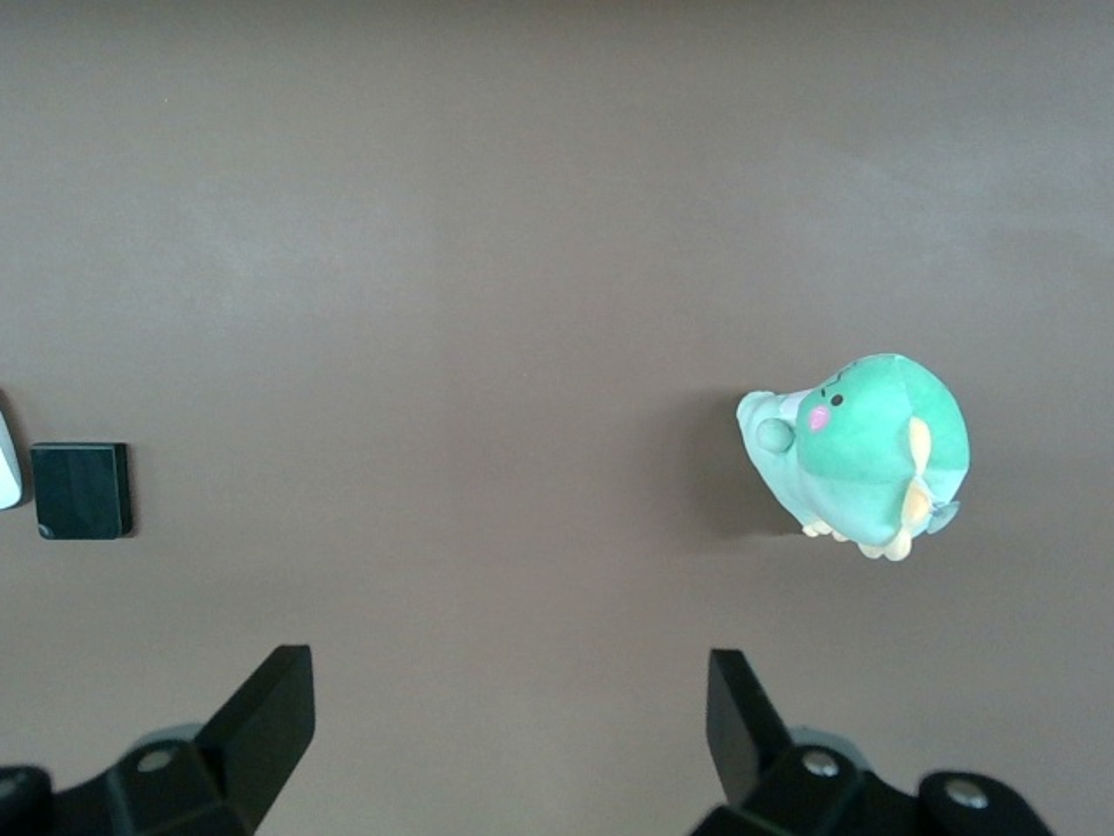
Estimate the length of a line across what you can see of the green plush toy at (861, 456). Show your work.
Actual size: about 12.5 cm
Endpoints: (836, 375), (893, 560)
Size in the image = sqrt((893 - 836)^2 + (560 - 375)^2) = 194 px
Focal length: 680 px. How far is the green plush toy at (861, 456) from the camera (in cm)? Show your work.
Depth = focal length * actual size / size in the image = 680 * 12.5 / 194 = 43.8 cm
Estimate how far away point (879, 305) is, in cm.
57.1
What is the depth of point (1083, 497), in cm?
59.3
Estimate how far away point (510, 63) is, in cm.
54.5
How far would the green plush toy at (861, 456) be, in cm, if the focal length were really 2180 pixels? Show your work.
Depth = focal length * actual size / size in the image = 2180 * 12.5 / 194 = 140.5 cm
